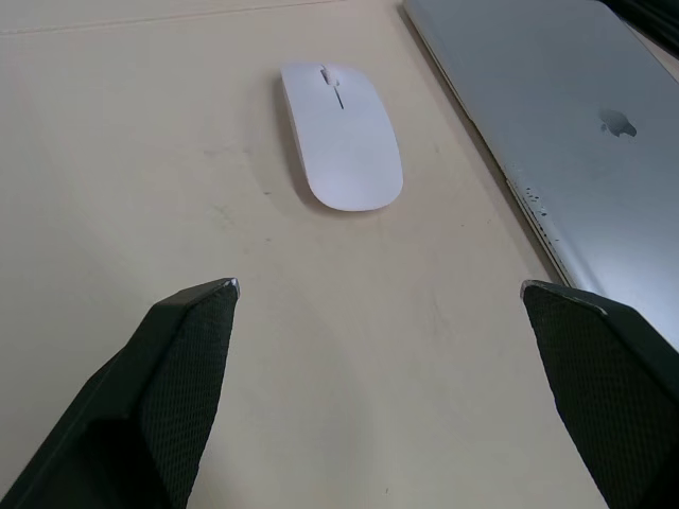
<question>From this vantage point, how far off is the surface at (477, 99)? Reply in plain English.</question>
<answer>Measured from the camera, the surface at (477, 99) is 26.9 centimeters away.</answer>
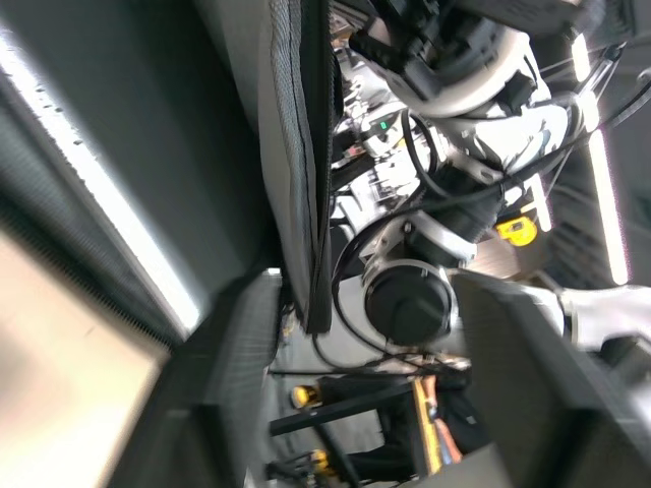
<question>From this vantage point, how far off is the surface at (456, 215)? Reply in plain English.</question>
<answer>Measured from the camera, the surface at (456, 215) is 29.6 centimeters away.</answer>
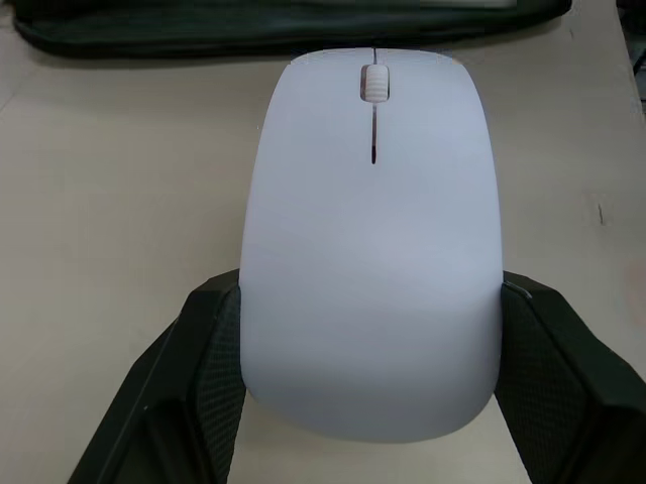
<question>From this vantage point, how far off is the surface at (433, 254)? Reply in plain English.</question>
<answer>Measured from the camera, the surface at (433, 254) is 8.0 centimeters away.</answer>
